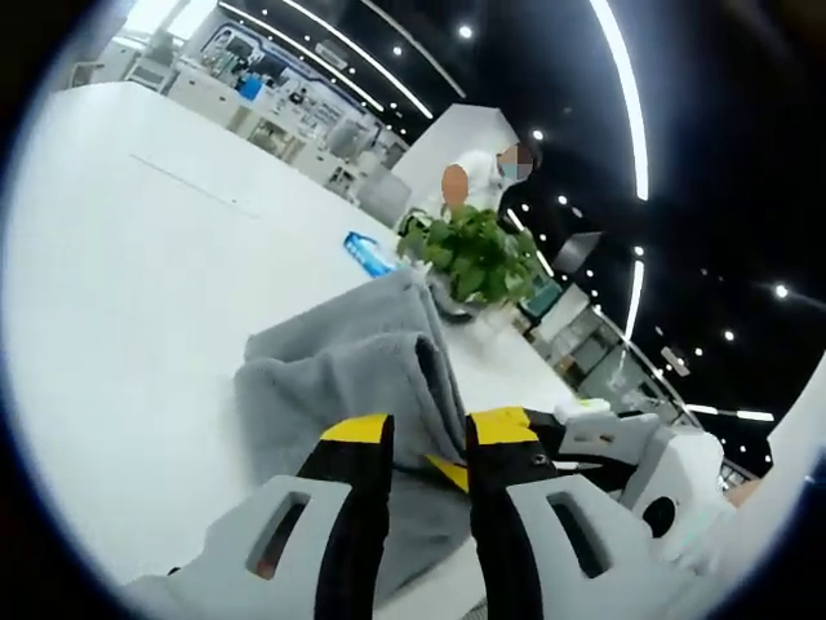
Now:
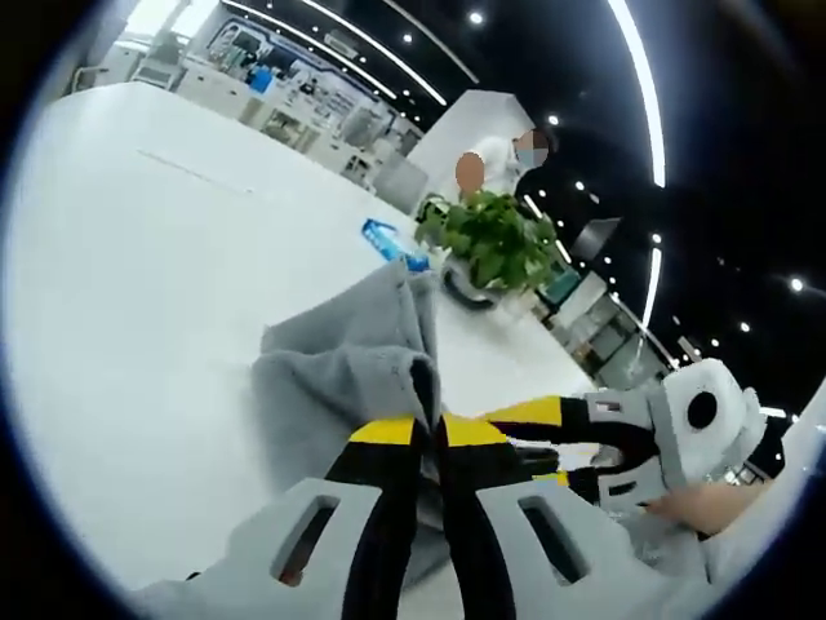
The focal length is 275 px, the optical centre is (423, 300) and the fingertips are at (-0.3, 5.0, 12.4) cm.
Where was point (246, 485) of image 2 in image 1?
[227, 489]
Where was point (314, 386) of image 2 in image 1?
[295, 393]
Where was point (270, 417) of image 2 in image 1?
[252, 424]
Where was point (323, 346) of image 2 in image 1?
[305, 353]
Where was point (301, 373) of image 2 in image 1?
[282, 382]
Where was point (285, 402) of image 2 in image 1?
[267, 409]
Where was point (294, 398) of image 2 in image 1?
[275, 405]
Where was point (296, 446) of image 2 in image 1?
[277, 451]
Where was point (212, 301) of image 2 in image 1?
[196, 312]
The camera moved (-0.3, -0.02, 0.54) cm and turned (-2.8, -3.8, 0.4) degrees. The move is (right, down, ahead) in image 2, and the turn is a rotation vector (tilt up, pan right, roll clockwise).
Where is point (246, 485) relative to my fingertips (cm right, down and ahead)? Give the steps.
Match in image 1: (227, 489)
Lens distortion: too large to triangulate
Depth: about 10.8 cm
Right of the camera: about -10.4 cm
Down from the camera: about 10.8 cm
From the fingertips = (right, down, depth) - fingertips = (-10.4, 10.8, 10.8) - (-0.3, 5.0, 12.4) = (-10.1, 5.8, -1.6) cm
Between the fingers? no
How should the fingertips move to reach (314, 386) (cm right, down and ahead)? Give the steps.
Match in image 1: (295, 393)
Lens distortion: too large to triangulate
Depth: about 14.1 cm
Right of the camera: about -6.2 cm
Down from the camera: about 4.9 cm
From the fingertips = (right, down, depth) - fingertips = (-6.2, 4.9, 14.1) - (-0.3, 5.0, 12.4) = (-5.9, -0.1, 1.7) cm
Between the fingers? no
